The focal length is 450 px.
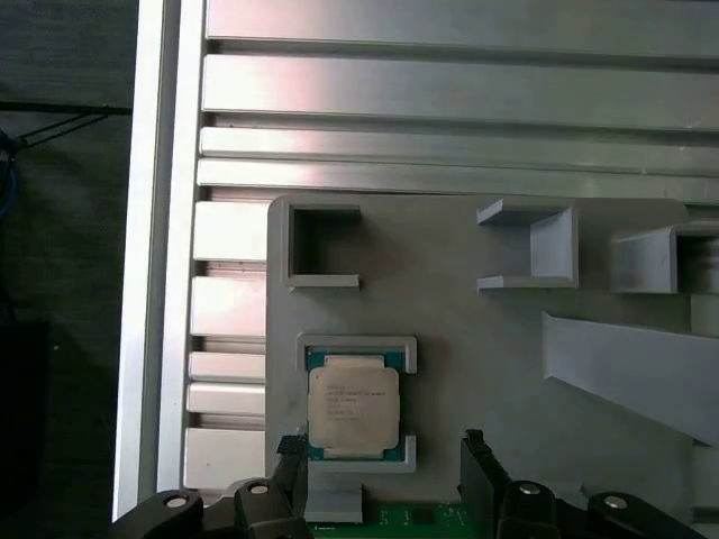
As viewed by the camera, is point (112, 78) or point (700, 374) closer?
point (700, 374)

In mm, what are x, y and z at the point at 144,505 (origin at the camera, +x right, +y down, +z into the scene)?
(-49, 54, 102)

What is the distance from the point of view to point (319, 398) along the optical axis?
210mm

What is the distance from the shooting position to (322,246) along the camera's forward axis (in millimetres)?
228

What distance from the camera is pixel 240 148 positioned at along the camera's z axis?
0.24 meters

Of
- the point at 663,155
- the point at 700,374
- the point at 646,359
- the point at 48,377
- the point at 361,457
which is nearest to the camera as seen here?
the point at 700,374

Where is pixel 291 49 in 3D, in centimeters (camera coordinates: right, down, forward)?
(-3.6, -12.3, 24.3)

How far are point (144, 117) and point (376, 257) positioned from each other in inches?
5.74

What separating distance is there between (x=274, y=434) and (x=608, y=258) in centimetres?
19.2

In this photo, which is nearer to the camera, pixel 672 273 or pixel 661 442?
pixel 672 273

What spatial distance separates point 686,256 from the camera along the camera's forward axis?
0.21 m

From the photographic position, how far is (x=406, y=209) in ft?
0.75

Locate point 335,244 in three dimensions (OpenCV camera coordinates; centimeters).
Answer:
(-1.1, -1.5, 22.8)

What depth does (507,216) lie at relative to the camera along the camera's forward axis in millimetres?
205

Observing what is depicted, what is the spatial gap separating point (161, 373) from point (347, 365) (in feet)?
0.34

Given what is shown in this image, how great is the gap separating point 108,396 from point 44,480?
25.2 centimetres

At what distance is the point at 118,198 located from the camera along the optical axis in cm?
111.2

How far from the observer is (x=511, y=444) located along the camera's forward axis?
225 millimetres

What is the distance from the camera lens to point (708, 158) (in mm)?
236

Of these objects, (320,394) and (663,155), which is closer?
(320,394)

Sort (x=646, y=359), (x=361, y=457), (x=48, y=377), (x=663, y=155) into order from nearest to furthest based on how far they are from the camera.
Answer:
(x=646, y=359) → (x=361, y=457) → (x=663, y=155) → (x=48, y=377)

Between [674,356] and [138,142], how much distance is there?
256 mm

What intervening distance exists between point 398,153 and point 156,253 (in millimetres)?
139
